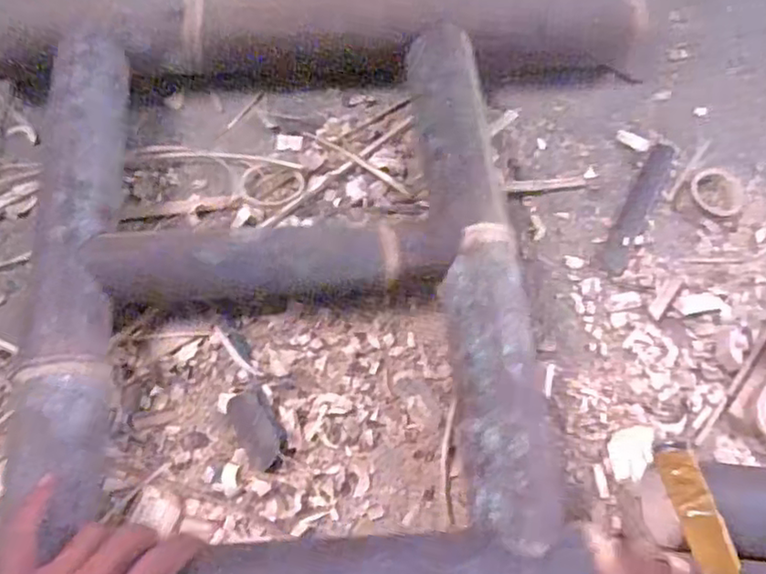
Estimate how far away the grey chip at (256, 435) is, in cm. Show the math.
Edges: (238, 393), (276, 468)
True size ≈ 6.7 cm
Apparent size = √((276 − 238)² + (468 − 393)²) = 84 px
Focal length ≈ 650 px
Distance from the camera = focal length × true size ÷ apparent size = 650 × 6.7 ÷ 84 = 51.8 cm
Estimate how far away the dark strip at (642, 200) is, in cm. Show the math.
Edges: (668, 143), (607, 272)
True size ≈ 13.7 cm
Apparent size = √((668 − 607)² + (272 − 143)²) = 143 px
Distance from the camera = focal length × true size ÷ apparent size = 650 × 13.7 ÷ 143 = 62.3 cm
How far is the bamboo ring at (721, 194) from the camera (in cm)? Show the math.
Edges: (689, 192), (744, 192)
True size ≈ 5.4 cm
Apparent size = 744 − 689 = 55 px
Distance from the camera = focal length × true size ÷ apparent size = 650 × 5.4 ÷ 55 = 63.8 cm
